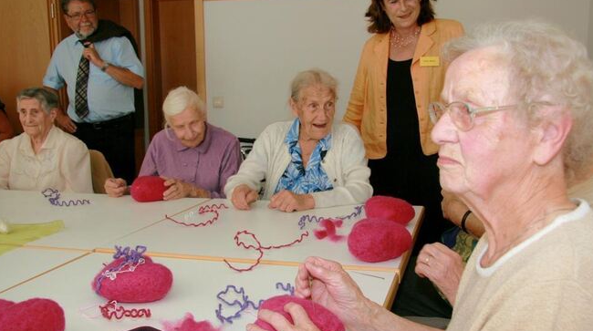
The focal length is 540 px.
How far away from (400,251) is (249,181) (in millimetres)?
1179

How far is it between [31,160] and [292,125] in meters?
1.55

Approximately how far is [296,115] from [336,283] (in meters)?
1.60

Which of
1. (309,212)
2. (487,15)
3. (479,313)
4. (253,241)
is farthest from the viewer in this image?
(487,15)

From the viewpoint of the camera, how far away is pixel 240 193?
2.33 metres

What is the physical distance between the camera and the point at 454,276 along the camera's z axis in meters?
1.44

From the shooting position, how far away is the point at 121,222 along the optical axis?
6.93 feet

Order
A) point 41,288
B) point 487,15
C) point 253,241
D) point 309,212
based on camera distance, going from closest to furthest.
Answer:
point 41,288 → point 253,241 → point 309,212 → point 487,15

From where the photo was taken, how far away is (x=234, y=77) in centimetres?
488

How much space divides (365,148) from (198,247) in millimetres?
1393

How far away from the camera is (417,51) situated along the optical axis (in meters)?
2.61

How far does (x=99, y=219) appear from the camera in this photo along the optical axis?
2176mm

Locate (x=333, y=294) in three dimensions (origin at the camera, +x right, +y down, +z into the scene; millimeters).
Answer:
(81, 283, 1187)

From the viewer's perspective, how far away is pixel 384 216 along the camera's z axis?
1939 millimetres

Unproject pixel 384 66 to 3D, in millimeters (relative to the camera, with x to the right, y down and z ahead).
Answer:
(439, -496, 2711)

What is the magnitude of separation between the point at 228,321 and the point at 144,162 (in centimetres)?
198

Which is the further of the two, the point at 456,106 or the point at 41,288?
the point at 41,288

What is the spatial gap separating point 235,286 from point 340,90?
3.35m

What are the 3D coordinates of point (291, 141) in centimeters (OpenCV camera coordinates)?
(-2, -11, 263)

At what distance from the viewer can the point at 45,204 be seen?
8.13ft

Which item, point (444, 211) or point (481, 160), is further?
point (444, 211)

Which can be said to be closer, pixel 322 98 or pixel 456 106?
pixel 456 106

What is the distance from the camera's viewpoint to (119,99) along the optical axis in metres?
4.02
